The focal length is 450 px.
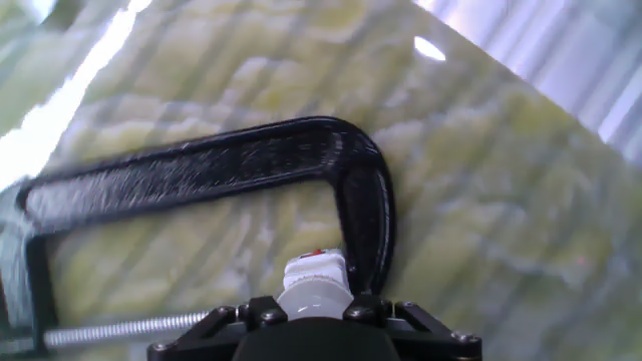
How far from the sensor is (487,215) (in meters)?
0.327

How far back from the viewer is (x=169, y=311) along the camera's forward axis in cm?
33.6

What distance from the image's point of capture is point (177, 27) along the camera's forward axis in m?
0.334

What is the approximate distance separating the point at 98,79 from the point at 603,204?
376 mm

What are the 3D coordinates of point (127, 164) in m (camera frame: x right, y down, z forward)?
(-0.141, -0.008, 0.328)

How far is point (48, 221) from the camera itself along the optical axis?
0.328 metres

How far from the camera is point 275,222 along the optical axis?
33.3 centimetres

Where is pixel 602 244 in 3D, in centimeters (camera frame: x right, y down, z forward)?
(19.8, 4.8, 32.5)

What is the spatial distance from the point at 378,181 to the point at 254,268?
0.367ft

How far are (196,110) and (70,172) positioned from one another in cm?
10.1

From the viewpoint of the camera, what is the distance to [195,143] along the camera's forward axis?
12.73 inches

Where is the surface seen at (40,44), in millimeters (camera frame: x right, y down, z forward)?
(-210, -98, 337)

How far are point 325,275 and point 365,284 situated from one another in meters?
0.044

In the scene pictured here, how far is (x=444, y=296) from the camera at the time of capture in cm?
32.9

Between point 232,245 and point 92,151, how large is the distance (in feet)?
0.403

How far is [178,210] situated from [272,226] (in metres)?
0.071

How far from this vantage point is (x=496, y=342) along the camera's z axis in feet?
1.075

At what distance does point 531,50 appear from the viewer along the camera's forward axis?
0.326 meters
